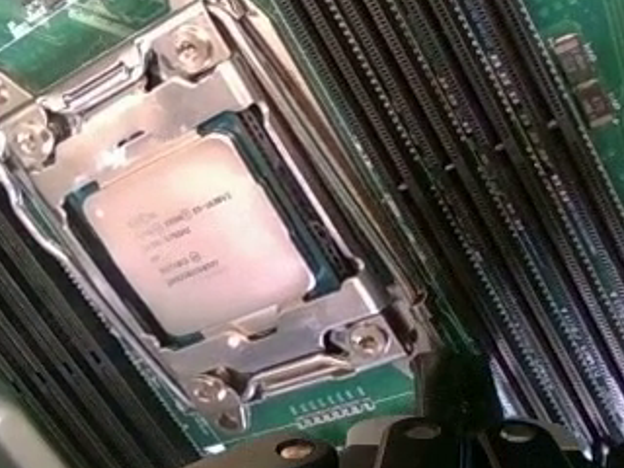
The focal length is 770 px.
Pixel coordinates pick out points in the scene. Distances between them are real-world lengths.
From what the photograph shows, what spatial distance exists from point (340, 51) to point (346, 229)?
38mm

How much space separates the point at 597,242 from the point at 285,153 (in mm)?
61

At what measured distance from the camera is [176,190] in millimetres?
160

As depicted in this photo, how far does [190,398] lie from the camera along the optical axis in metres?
0.195

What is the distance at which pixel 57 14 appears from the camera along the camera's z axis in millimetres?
160

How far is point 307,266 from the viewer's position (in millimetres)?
159

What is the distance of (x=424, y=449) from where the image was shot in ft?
0.349

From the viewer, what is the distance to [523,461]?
0.103m

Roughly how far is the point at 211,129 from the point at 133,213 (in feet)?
0.091

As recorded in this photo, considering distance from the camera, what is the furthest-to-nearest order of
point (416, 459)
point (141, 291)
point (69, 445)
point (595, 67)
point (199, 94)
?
point (69, 445) → point (141, 291) → point (199, 94) → point (595, 67) → point (416, 459)

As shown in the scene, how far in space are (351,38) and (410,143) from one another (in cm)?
2.3

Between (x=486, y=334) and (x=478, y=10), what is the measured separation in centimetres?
6.7

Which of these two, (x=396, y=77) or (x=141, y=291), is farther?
(x=141, y=291)

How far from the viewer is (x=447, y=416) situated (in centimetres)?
12.5

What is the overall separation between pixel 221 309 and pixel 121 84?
0.172ft

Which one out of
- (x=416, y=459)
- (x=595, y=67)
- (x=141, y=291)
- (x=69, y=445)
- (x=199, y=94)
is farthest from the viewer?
(x=69, y=445)

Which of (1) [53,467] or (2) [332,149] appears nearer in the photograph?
(2) [332,149]

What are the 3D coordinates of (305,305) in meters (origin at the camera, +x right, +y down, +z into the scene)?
(-0.001, 0.015, 0.164)

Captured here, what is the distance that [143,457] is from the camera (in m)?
0.215

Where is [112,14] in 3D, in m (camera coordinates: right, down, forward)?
(-0.040, -0.044, 0.155)

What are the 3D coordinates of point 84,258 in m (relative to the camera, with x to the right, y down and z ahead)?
(-0.051, 0.005, 0.182)

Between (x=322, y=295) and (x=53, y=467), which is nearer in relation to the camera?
(x=322, y=295)

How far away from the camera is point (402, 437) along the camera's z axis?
0.110 meters
